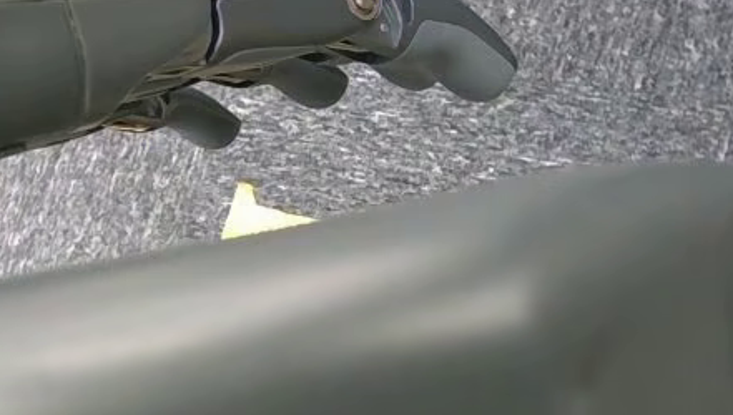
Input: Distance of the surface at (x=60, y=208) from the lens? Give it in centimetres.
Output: It's about 74 cm away.
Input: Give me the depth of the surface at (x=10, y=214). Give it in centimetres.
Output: Close to 75 cm.
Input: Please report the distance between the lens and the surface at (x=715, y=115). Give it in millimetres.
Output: Estimated at 616 mm.
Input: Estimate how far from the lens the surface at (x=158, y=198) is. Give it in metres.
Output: I'd estimate 0.72 m.
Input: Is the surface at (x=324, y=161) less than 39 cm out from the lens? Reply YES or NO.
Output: NO
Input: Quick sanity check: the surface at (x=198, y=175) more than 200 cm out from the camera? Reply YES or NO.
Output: NO
